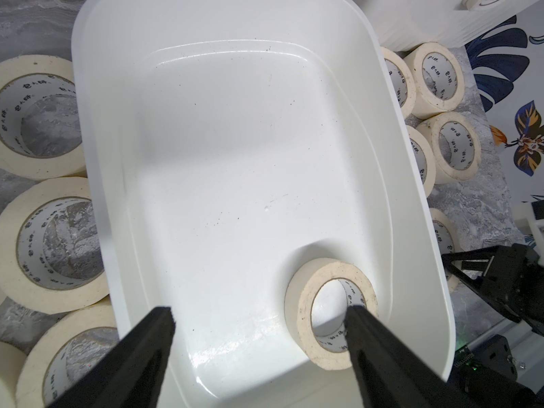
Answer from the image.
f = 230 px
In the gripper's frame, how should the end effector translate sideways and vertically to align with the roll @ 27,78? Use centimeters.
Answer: left by 23 cm; up by 8 cm
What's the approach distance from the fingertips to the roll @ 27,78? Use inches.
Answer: 7 in
